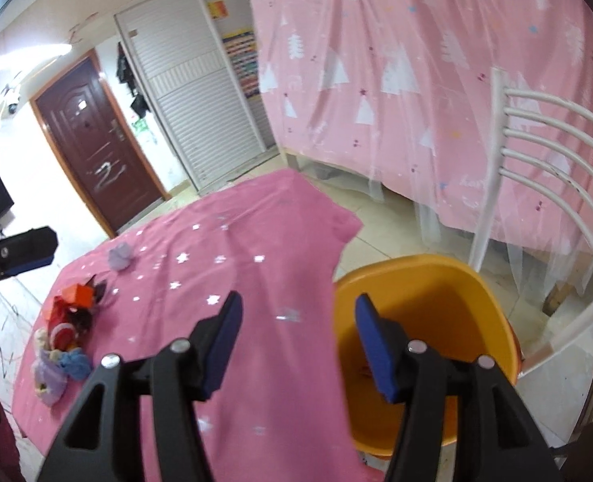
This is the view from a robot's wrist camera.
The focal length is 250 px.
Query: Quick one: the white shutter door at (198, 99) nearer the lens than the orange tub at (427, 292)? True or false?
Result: false
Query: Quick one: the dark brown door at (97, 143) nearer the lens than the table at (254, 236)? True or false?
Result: false
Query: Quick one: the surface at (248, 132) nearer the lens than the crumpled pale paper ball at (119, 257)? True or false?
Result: false
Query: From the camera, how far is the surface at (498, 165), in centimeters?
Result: about 30.8 centimeters
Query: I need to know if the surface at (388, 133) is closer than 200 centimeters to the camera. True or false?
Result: true
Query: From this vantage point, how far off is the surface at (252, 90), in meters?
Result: about 1.991 meters
